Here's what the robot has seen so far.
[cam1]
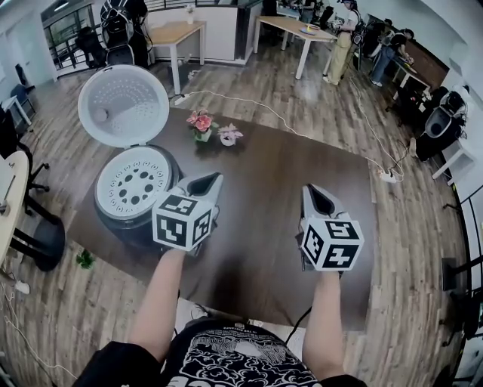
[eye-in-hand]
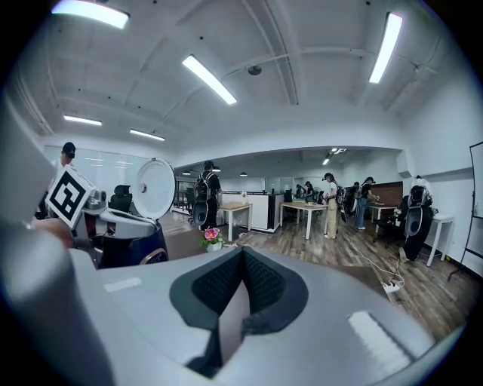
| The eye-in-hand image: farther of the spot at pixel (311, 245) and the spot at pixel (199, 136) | spot at pixel (199, 136) |
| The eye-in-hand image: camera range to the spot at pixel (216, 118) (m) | 3.5 |
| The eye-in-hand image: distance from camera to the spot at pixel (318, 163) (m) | 4.3 |
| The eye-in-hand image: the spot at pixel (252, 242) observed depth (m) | 2.2 |
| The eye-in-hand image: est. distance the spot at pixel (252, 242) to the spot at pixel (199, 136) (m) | 4.1 |
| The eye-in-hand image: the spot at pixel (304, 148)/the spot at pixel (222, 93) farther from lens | spot at pixel (304, 148) |
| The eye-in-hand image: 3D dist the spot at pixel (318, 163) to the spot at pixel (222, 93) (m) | 4.5 |
